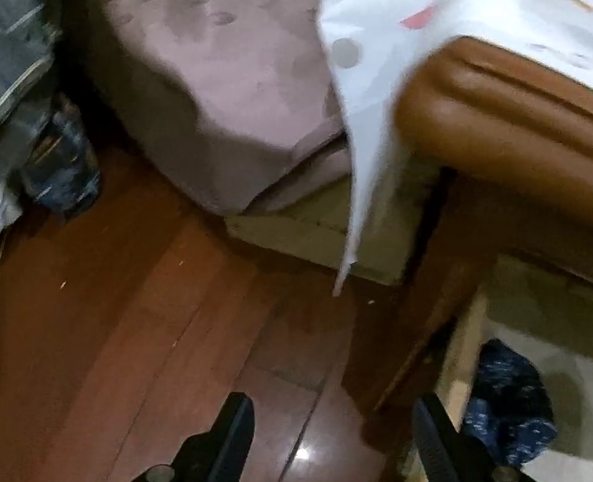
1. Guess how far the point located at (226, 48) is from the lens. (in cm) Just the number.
43.0
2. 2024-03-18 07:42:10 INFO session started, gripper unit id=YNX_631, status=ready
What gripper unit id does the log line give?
YNX_631
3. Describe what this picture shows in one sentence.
A black two-fingered gripper is above a dark reddish-brown wooden floor, with an open drawer holding a dark blue patterned cloth on the right, a brown wooden furniture edge with a white spotted cloth on it, and mauve fabric hanging down nearby.
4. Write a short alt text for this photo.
Gripper over a wooden floor beside an open drawer and draped fabric.
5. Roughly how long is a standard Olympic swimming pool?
50 metres
